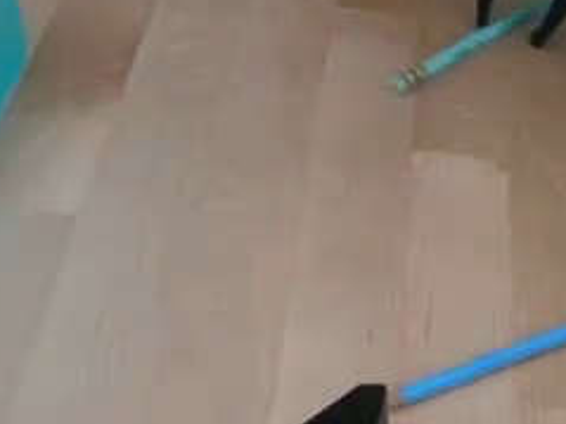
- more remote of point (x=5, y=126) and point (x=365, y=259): point (x=5, y=126)
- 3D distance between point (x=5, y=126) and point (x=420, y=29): 21.3 centimetres
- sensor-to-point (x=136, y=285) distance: 33.2 centimetres
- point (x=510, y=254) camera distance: 33.3 centimetres
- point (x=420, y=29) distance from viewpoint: 42.9 centimetres
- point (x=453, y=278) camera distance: 32.7 centimetres
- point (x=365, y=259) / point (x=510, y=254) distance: 6.5 centimetres
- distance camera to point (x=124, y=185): 36.6 centimetres
